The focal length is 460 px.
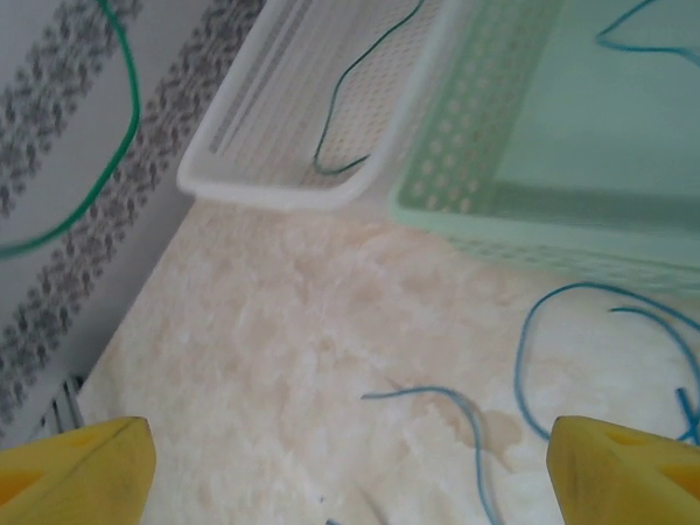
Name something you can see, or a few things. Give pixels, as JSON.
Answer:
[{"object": "white perforated basket", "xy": [267, 186]}]

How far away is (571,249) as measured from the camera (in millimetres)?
186

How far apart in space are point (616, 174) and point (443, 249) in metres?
0.12

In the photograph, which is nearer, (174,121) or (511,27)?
(511,27)

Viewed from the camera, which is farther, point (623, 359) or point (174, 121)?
point (174, 121)

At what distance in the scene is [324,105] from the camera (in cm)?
49.8

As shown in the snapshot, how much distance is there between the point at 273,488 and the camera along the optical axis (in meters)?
0.34

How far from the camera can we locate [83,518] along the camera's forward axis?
0.07 meters

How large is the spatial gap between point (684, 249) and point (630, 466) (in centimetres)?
12.3

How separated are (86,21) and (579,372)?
0.65m

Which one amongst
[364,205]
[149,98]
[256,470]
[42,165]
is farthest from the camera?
[149,98]

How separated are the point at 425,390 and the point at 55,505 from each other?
250 millimetres

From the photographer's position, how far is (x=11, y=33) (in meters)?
0.52

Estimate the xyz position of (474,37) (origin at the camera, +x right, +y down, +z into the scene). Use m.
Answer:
(0.078, -0.141, 0.288)

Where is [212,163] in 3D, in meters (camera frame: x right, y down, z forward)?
(-0.131, -0.094, 0.437)

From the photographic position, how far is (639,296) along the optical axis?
9.31 inches

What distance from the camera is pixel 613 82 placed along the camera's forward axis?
0.979 ft

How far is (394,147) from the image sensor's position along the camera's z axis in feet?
0.83
